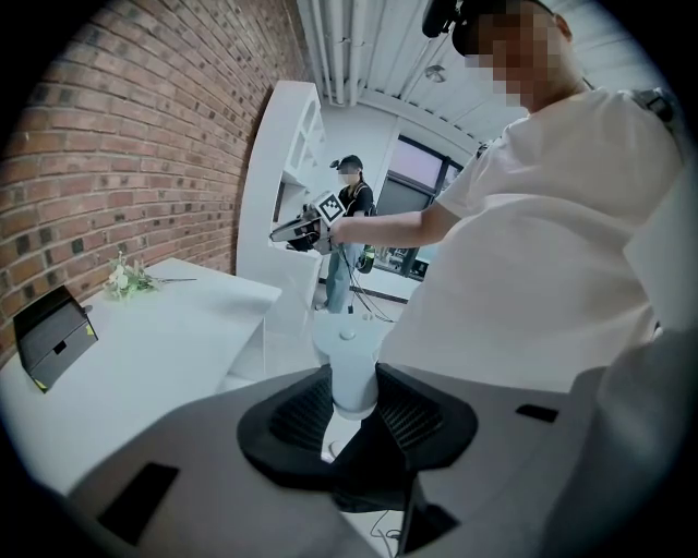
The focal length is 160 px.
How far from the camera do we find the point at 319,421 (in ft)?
0.271

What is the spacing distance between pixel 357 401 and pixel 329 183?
2292mm

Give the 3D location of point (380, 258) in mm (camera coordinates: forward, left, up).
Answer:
(2640, -458, 401)

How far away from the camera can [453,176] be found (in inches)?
86.58

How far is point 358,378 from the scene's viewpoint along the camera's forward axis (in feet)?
0.337

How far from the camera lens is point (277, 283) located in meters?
1.161

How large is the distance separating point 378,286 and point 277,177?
7.023 ft

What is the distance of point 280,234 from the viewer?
1.216 ft

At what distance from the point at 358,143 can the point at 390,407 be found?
2.532 m

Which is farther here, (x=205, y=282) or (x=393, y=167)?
(x=393, y=167)

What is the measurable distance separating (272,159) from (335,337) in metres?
1.187

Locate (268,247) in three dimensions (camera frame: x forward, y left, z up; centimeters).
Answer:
(105.3, 57.1, 24.5)

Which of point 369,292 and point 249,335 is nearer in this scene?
point 249,335

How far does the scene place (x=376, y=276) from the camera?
2.624 m

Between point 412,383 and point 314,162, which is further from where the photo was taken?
point 314,162

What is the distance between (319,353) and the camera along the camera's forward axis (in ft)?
0.388

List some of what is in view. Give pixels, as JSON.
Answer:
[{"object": "case", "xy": [57, 346]}]

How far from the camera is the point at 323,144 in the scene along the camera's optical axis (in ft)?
5.002
